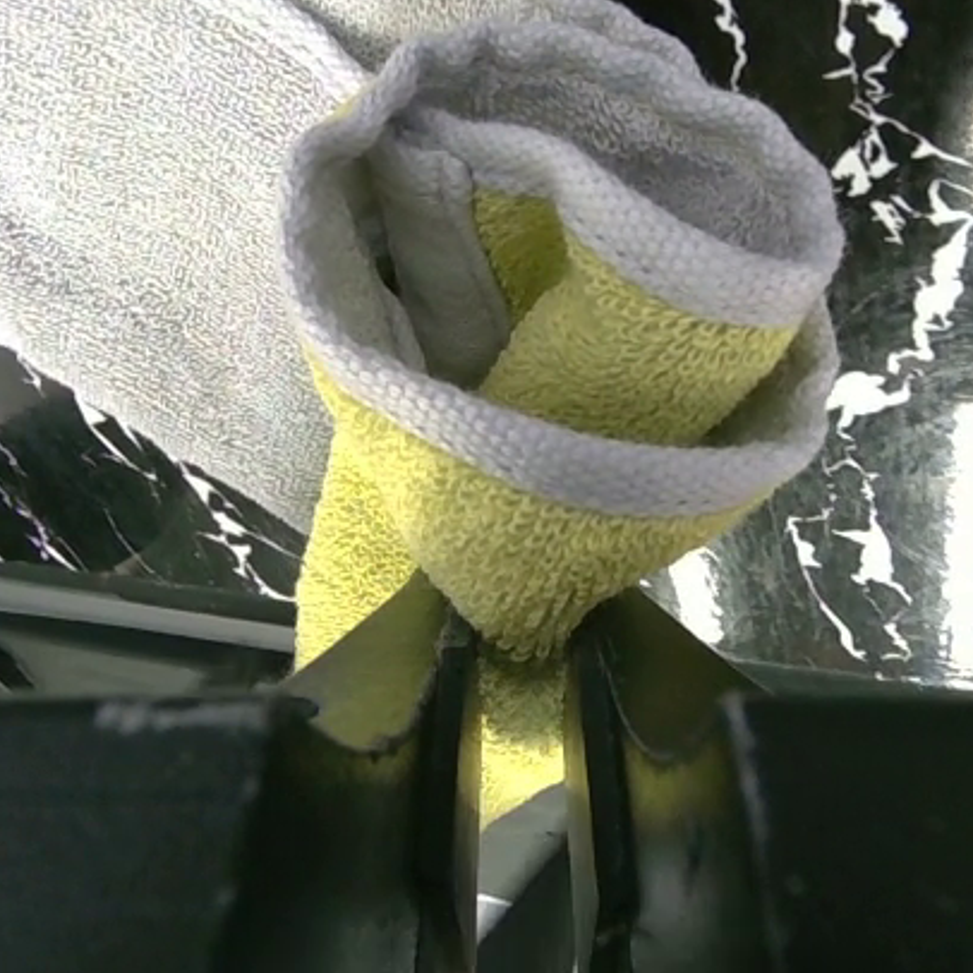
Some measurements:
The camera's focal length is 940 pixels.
Input: Lateral offset, tool tip to the towel at x=228, y=118?
Output: left by 1.9 inches
Input: Along the gripper's pointing direction, how far is the fingertip plane from the towel at x=228, y=118?
Output: 2.3 inches
